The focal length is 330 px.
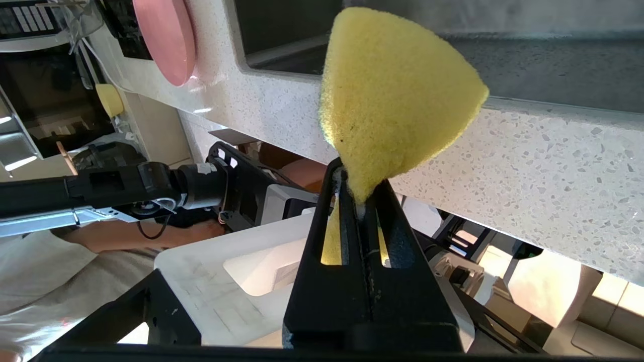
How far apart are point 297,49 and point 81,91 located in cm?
107.0

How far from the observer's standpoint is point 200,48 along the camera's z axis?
1.675ft

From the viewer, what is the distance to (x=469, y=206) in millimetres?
268

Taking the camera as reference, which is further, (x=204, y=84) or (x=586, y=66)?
(x=204, y=84)

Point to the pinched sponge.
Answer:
[398, 100]

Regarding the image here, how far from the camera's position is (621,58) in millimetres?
265

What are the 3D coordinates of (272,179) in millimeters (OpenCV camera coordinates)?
(-87, -4, 562)

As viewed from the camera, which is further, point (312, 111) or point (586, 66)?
point (312, 111)

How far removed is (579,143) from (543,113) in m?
0.027

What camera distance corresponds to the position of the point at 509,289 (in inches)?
39.58

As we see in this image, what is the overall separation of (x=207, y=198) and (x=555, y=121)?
1.810ft

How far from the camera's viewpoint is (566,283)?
0.870m

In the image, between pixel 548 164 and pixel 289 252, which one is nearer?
pixel 548 164

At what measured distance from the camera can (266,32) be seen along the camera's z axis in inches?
18.41

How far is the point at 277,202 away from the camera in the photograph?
0.537 m

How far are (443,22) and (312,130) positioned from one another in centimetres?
22.1

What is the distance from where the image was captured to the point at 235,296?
0.292 metres

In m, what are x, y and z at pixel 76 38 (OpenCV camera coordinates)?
(-0.654, -0.381, 0.860)
